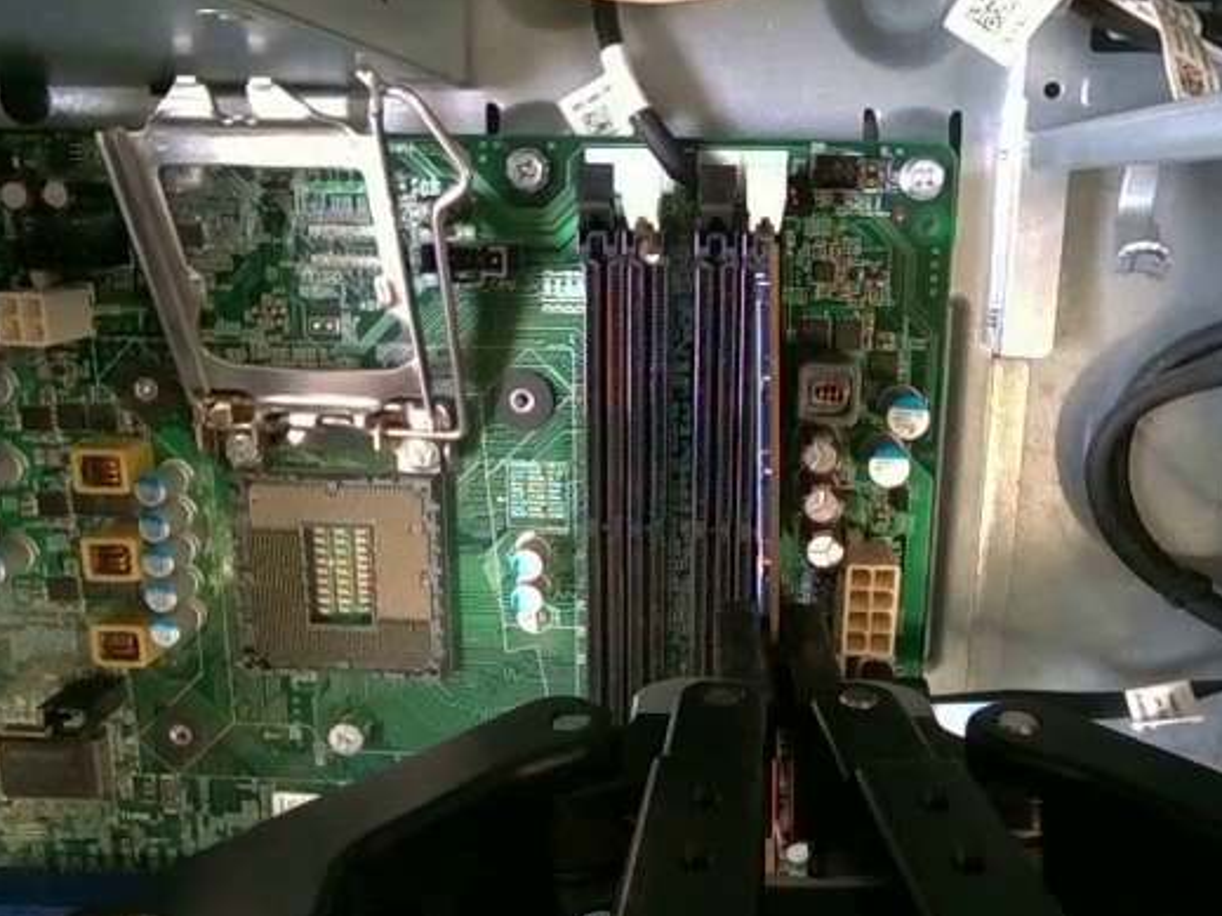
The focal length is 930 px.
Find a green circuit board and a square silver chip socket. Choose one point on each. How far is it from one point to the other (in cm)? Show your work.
Green circuit board: at (236, 394), depth ≈ 17.8 cm
Square silver chip socket: at (340, 582), depth ≈ 18.8 cm
Offset in the image plane ≈ 4.2 cm
Depth offset = 18.8 - 17.8 = 1.0 cm
Distance = √(offset in the image plane² + depth offset²) = √(4.2² + 1.0²) = 4.3 cm
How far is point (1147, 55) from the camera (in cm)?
16.7
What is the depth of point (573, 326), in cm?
17.7
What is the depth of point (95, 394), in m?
0.18
